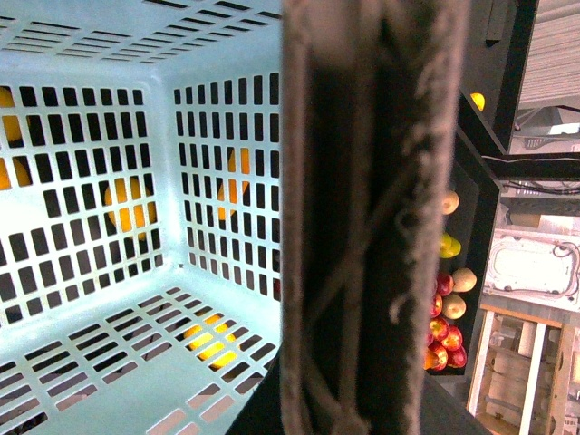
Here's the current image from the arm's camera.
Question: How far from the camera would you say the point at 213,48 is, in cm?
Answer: about 24 cm

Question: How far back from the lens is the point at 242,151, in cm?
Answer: about 28 cm

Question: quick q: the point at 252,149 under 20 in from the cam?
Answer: yes

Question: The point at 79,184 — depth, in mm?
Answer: about 282 mm

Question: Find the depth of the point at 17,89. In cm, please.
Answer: about 24 cm

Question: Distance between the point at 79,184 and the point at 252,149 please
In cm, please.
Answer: about 14 cm

